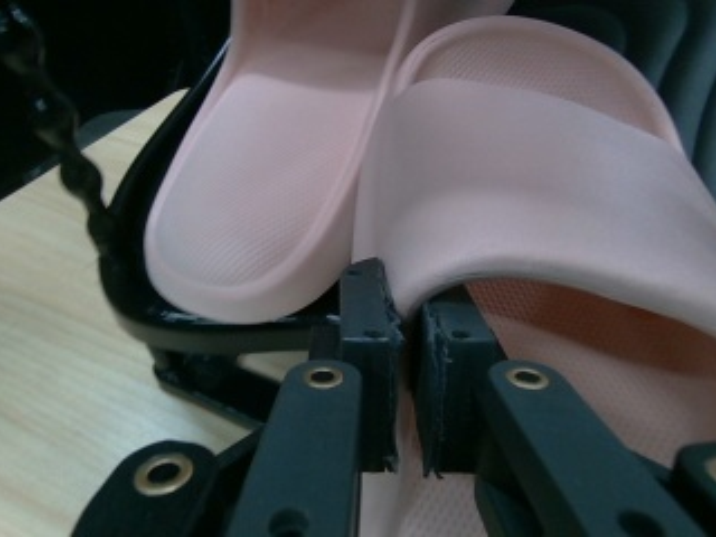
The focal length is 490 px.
For this image, determine the depth of pixel [280, 88]. Reply in plain English.
Somewhere near 22.1 centimetres.

does the camera sit more than 36 centimetres from pixel [658, 27]
Answer yes or no.
no

Next, the distance between pixel [280, 88] and pixel [703, 63]. Reply in plain English.
About 18.9 centimetres.

What distance is pixel [50, 175] from the camera at? Reply in plain English.
Somewhere near 47.3 centimetres.

Distance of pixel [274, 356] from the lens? Reply in plain English.
That's 30.6 centimetres.

How far back from pixel [278, 41] is pixel [23, 415] along the optical axis? Reply in plain English.
Around 5.9 centimetres deeper.

depth of pixel [703, 63]
Reply in plain English.
About 21.6 centimetres from the camera.

